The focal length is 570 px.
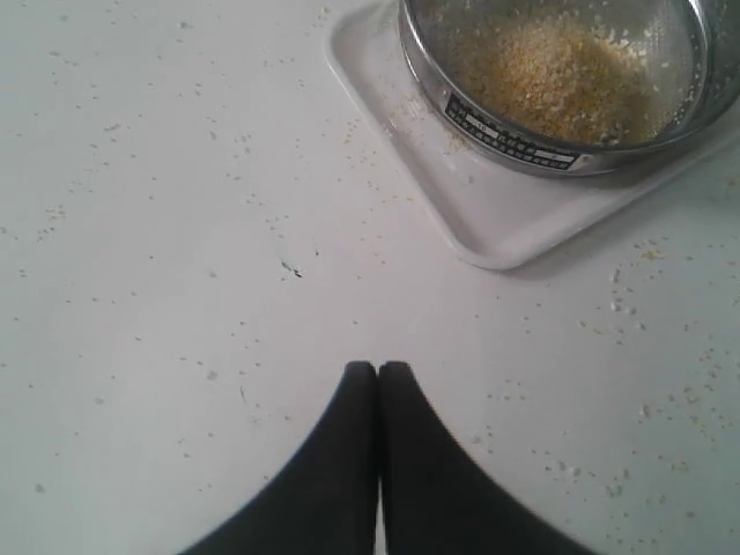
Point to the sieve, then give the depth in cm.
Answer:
[556, 80], 32.3 cm

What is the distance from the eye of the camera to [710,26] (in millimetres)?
345

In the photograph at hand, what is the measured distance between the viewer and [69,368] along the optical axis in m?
0.284

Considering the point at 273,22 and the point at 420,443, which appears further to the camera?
the point at 273,22

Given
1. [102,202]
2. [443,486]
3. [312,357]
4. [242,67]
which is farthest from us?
[242,67]

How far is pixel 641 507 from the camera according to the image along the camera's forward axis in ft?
0.906

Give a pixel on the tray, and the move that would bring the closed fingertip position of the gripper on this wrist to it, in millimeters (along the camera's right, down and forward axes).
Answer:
(498, 214), offset (73, -53, 206)

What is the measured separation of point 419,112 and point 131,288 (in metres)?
0.192

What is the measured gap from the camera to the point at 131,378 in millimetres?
284

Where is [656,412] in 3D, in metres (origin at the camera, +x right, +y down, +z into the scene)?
(0.147, 0.082, 0.293)

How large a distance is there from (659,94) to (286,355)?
269mm

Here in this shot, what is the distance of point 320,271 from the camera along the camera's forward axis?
310 mm

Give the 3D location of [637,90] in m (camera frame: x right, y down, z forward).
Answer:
(0.163, -0.097, 0.347)

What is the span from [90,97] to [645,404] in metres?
0.352

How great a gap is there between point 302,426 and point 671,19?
1.090ft

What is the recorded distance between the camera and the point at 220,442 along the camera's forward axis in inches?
10.84

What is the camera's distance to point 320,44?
1.185ft

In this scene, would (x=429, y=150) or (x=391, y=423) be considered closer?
(x=391, y=423)

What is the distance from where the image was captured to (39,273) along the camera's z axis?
30.0 centimetres
